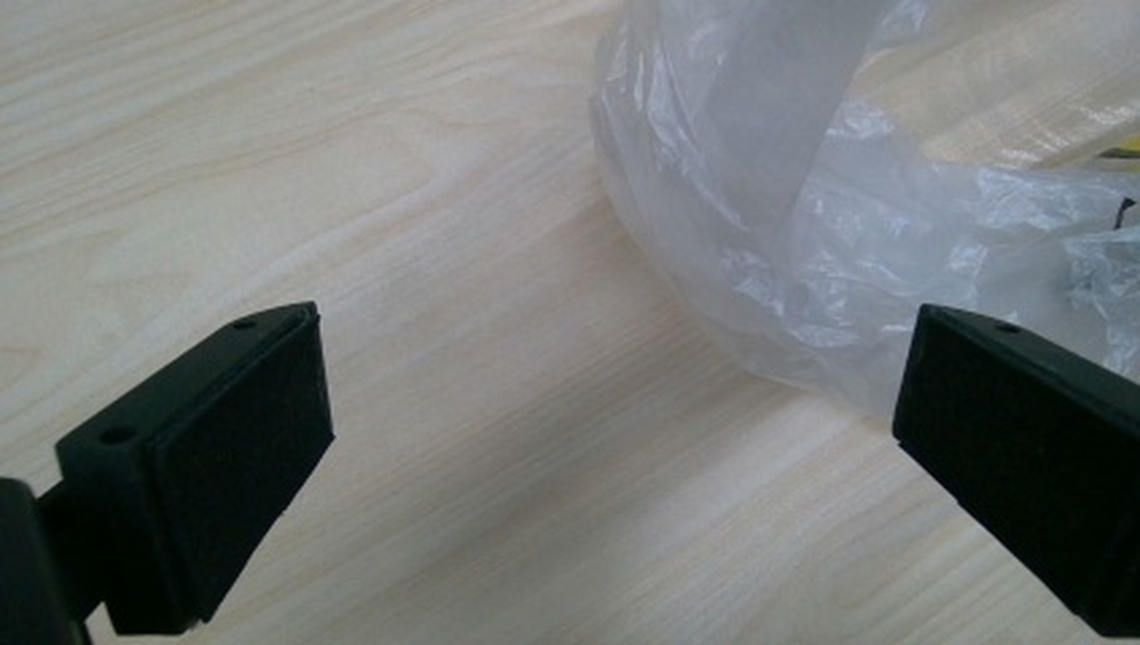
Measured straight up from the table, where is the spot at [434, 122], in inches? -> 0.0 inches
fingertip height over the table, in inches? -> 2.0 inches
